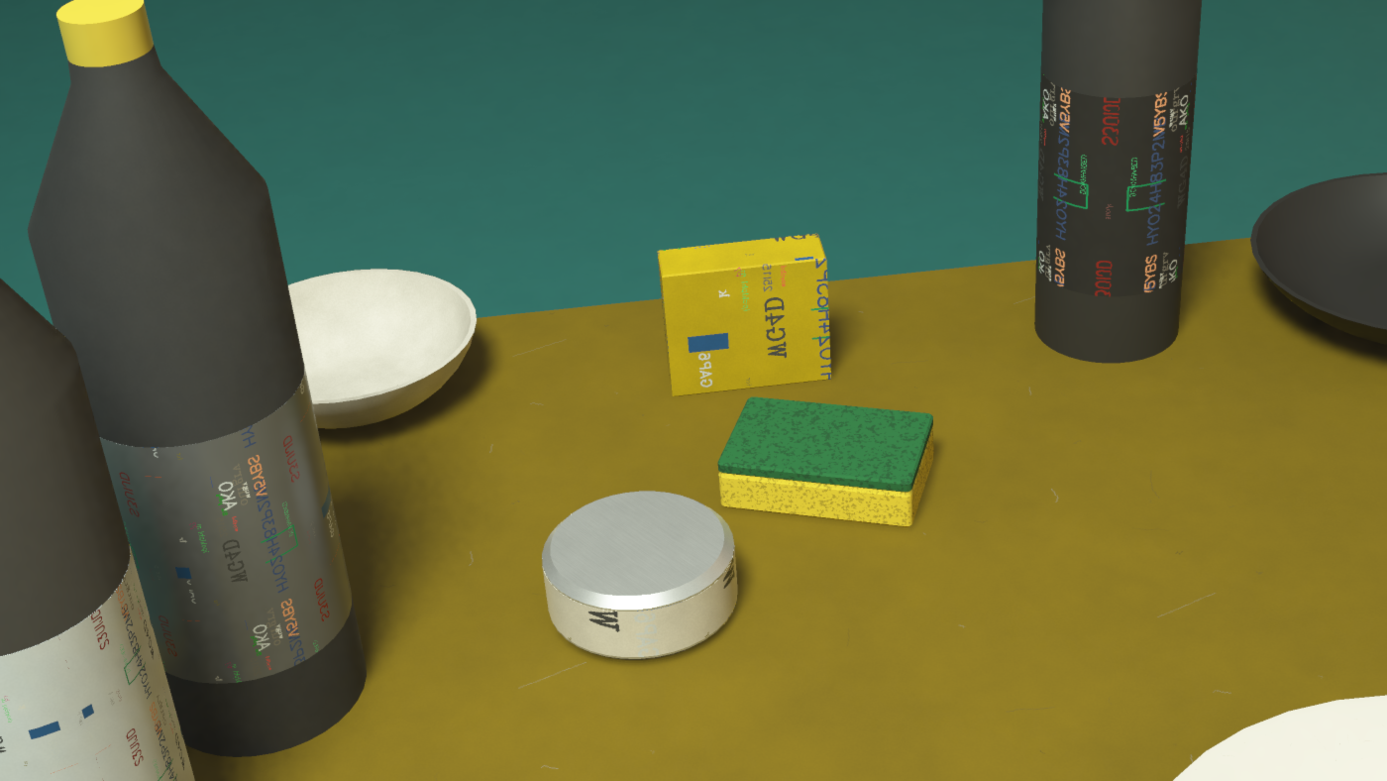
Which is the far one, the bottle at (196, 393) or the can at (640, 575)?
The can.
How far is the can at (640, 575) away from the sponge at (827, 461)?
12.4 centimeters.
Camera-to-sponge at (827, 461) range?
92.3 centimeters.
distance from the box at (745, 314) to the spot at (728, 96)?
187.4 centimeters.
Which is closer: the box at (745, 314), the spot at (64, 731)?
The spot at (64, 731).
